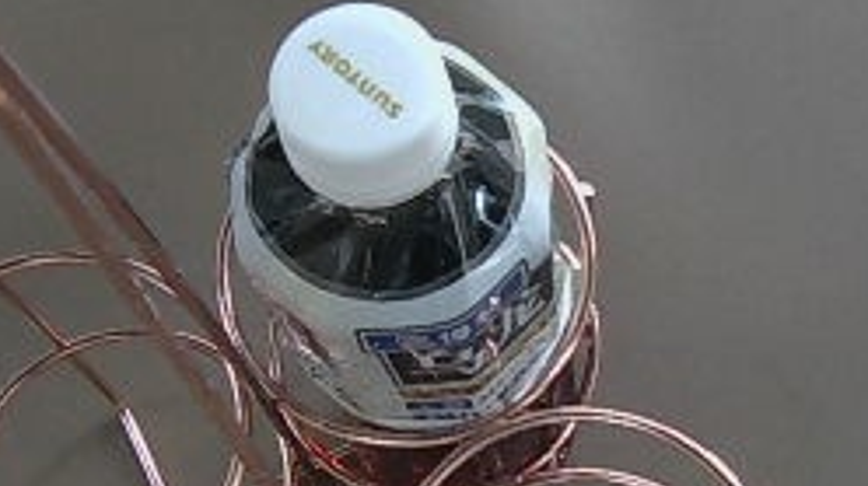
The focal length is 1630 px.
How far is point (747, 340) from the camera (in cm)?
48.3
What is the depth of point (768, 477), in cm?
47.3
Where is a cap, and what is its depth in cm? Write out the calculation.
Position in the image: (358, 78)
Endpoints: (336, 10), (389, 205)
Size in the image = sqrt((389 - 336)**2 + (205 - 10)**2) = 202 px
Physical size ~ 3.3 cm
Distance from the camera = focal length * physical size / size in the image = 1630 * 3.3 / 202 = 26.6 cm
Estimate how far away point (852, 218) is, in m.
0.49
